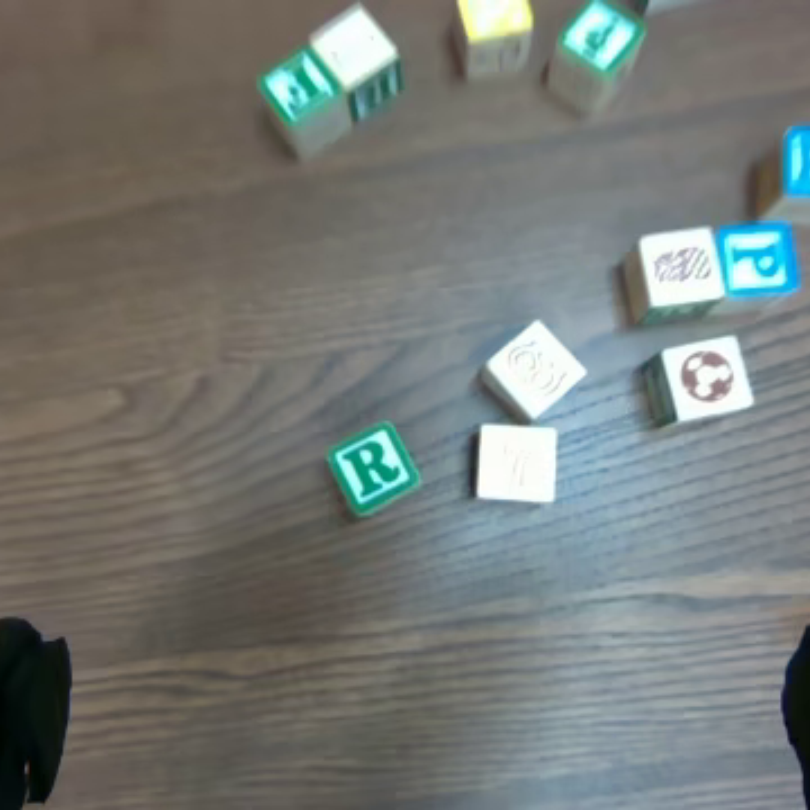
(1) From the camera's view, which way should the soccer-ball block near (698, 385) not be slid if it is meant to get closer to the pale white cube near (534, 370) sideways: right or left? Answer in JSON.
Solution: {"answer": "right"}
(2) If a vertical line swept across the image from left to right, which would it hit last: the soccer-ball block near (698, 385) or the pale white cube near (534, 370)? Answer in JSON.
Solution: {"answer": "the soccer-ball block"}
